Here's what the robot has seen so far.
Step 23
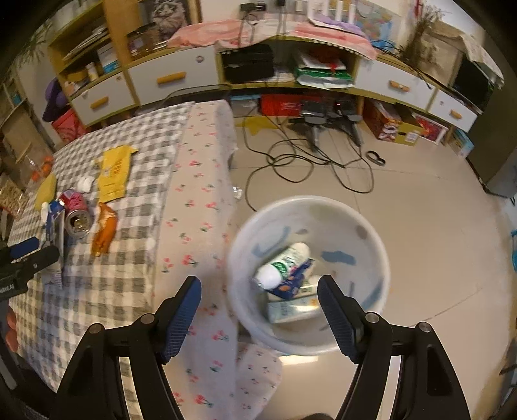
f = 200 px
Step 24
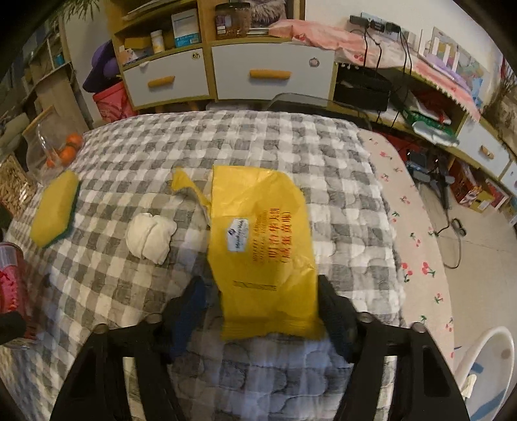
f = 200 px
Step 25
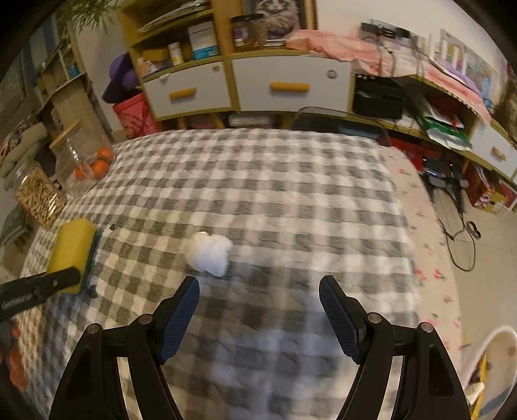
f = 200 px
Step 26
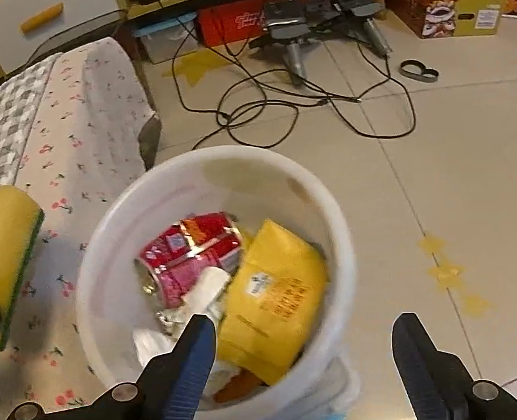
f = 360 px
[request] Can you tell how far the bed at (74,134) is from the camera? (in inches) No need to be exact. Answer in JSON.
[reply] {"estimate_in": 12}
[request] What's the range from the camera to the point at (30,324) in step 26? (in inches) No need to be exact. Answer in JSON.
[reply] {"estimate_in": 8}
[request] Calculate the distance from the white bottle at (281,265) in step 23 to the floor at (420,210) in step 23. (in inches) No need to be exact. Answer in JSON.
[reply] {"estimate_in": 26}
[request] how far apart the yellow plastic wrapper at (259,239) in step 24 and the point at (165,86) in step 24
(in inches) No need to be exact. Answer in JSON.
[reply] {"estimate_in": 29}
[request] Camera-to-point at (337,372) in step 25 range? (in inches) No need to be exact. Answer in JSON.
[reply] {"estimate_in": 4}
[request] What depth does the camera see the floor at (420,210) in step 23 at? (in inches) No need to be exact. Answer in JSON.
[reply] {"estimate_in": 23}
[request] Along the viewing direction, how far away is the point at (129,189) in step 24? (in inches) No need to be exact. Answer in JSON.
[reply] {"estimate_in": 7}
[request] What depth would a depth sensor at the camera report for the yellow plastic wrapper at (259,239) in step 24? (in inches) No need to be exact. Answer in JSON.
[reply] {"estimate_in": 5}
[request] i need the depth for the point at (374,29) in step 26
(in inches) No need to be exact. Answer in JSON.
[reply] {"estimate_in": 29}
